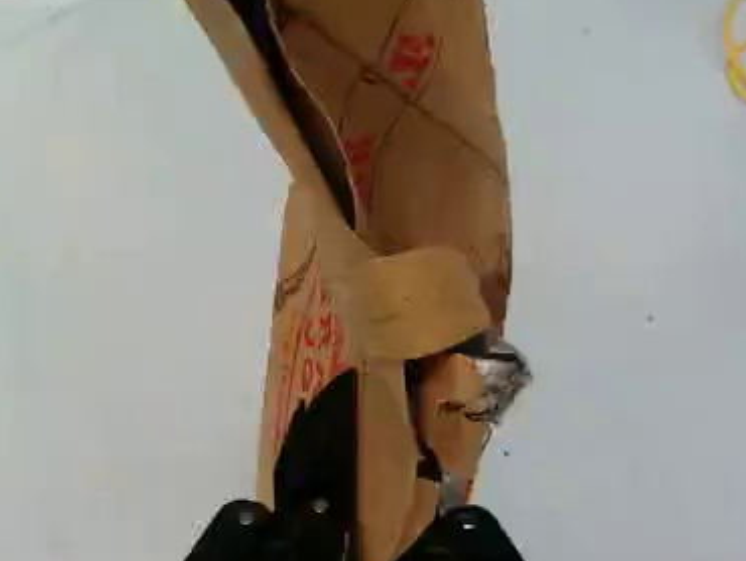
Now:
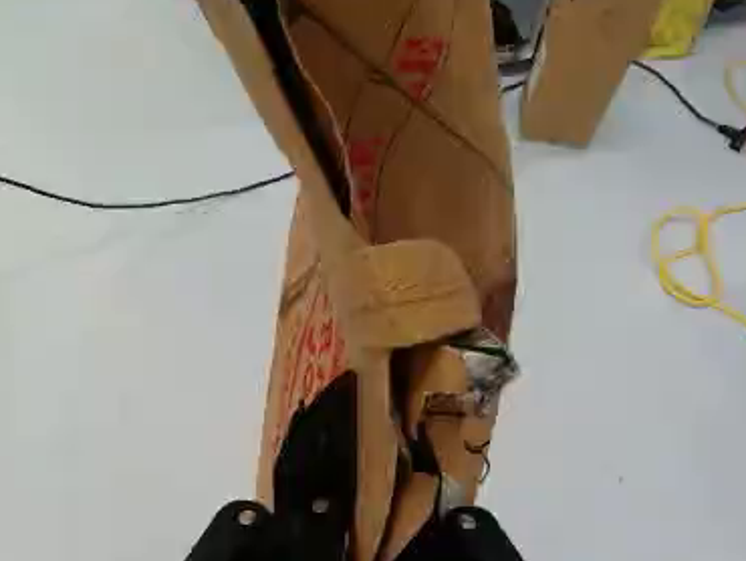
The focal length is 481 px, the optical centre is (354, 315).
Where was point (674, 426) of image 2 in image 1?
[719, 257]
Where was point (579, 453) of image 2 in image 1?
[605, 289]
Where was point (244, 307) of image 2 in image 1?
[200, 123]
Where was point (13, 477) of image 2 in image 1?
out of view
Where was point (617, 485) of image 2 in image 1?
[645, 324]
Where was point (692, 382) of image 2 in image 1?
out of view
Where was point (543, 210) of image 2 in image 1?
out of view
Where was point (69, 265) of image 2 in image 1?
out of view
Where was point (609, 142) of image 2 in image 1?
out of view
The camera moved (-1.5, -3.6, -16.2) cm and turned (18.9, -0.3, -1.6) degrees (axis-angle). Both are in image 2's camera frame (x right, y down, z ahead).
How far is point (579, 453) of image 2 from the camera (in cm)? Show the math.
Match in image 1: (605, 289)
Lens distortion: small
With the camera's turn undone = (605, 289) rotated by (-18.9, 0.3, 1.6) degrees = (617, 459)
Shift in x = 617 - 579 = 38 px
Pixels from centre = 617 - 354 = 263 px
Depth = (focal length * move right - pixels from centre * move ahead) / shift = (481 * (-1.5) - 263 * (-16.2)) / 38 = (-721.5 - (-4260.6)) / 38 = 3539.1 / 38 = 93.1 cm
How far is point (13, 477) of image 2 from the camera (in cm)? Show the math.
Match in image 1: out of view, so can't triangulate
Estimated depth: about 86.8 cm
